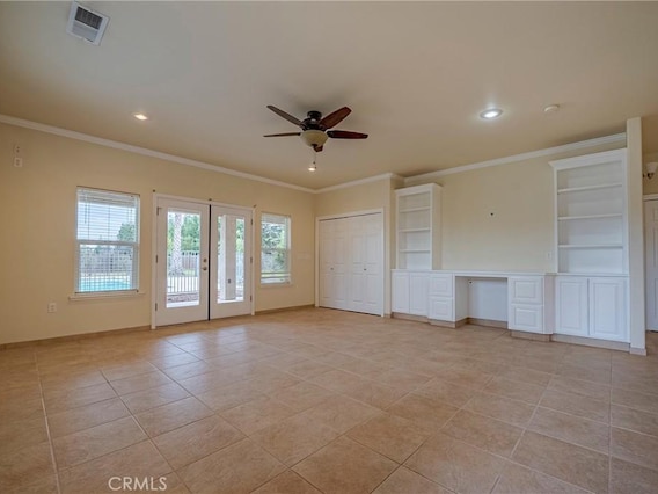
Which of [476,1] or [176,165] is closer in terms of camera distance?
[476,1]

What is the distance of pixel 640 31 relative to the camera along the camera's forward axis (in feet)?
7.37

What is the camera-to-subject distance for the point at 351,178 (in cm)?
656

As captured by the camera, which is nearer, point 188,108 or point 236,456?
point 236,456

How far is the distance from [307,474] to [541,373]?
2.64 metres

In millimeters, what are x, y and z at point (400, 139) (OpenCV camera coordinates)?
(1044, -1549, 4463)

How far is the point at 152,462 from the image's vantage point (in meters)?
1.81

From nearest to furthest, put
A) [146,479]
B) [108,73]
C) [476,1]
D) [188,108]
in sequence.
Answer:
[146,479]
[476,1]
[108,73]
[188,108]

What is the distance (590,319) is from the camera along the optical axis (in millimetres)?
3981

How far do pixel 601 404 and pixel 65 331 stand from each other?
6113mm

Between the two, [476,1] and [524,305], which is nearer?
[476,1]

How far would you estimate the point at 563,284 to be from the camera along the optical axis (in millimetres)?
4225

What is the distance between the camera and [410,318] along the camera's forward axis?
589cm

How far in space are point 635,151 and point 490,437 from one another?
3.93 meters

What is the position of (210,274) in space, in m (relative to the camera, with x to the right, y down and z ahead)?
(-2.15, 0.50, 5.85)

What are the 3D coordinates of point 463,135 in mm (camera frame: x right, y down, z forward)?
(1891, -1557, 4255)

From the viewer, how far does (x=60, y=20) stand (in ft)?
7.82

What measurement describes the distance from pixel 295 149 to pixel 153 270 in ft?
9.91

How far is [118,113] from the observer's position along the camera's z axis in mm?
3860

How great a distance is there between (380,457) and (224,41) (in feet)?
10.3

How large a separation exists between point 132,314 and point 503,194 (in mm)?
6327

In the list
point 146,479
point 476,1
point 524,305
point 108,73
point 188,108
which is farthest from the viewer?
point 524,305

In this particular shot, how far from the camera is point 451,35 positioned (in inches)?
93.0
